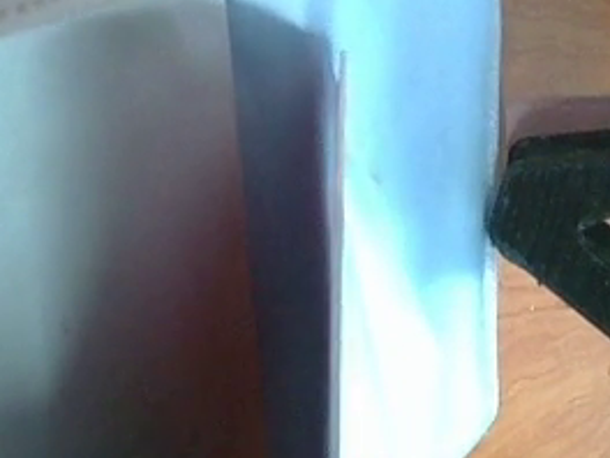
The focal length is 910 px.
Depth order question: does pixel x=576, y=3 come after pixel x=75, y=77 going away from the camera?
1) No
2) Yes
2

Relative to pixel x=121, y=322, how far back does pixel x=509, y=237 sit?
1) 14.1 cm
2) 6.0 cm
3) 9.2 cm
2

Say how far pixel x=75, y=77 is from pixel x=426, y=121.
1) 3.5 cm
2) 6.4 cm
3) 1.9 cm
2

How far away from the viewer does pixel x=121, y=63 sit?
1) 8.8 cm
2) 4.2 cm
1

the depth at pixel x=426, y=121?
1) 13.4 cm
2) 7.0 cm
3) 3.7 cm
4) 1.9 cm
1

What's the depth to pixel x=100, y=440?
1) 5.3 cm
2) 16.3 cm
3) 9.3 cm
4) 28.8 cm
3

